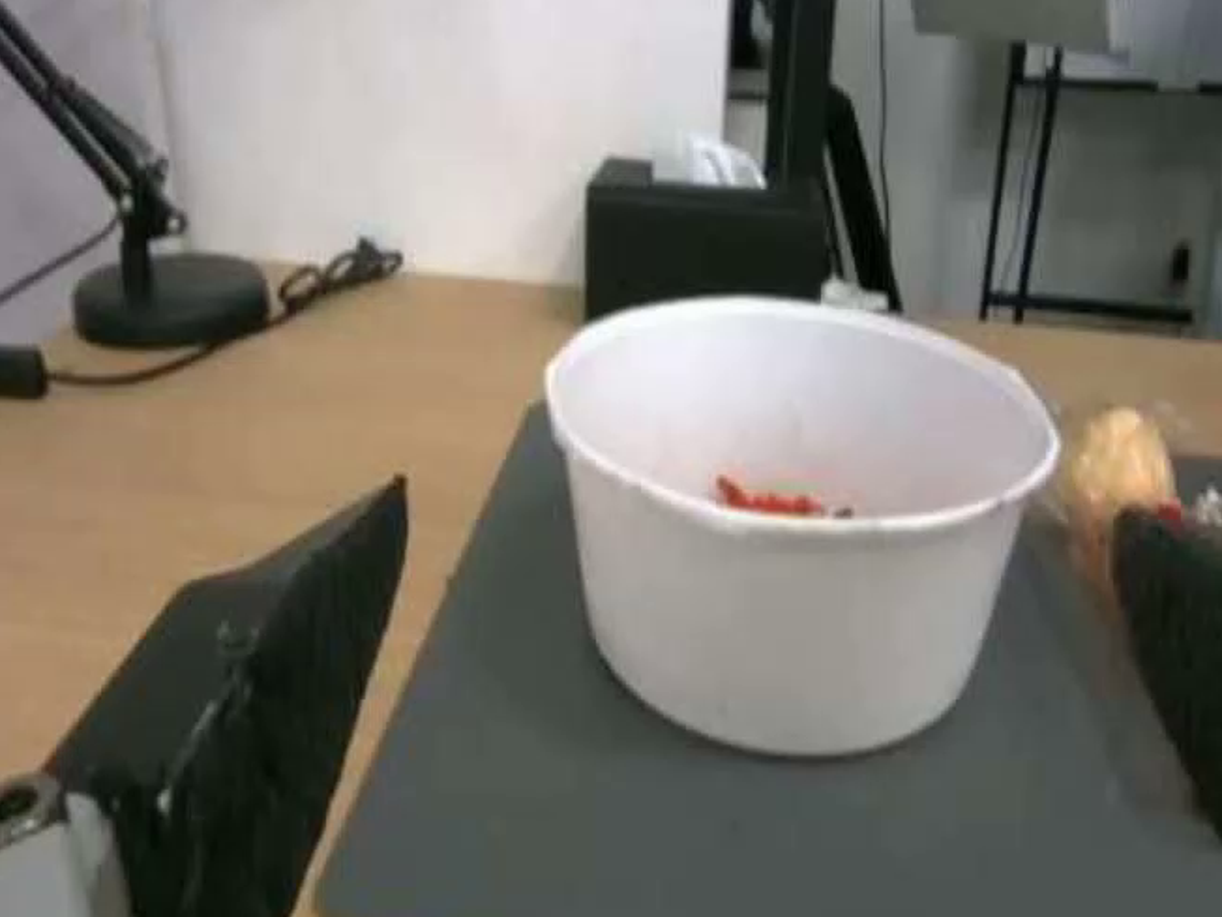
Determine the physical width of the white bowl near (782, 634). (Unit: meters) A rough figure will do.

About 0.19 meters

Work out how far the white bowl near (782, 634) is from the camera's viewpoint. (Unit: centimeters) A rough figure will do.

About 34 centimeters

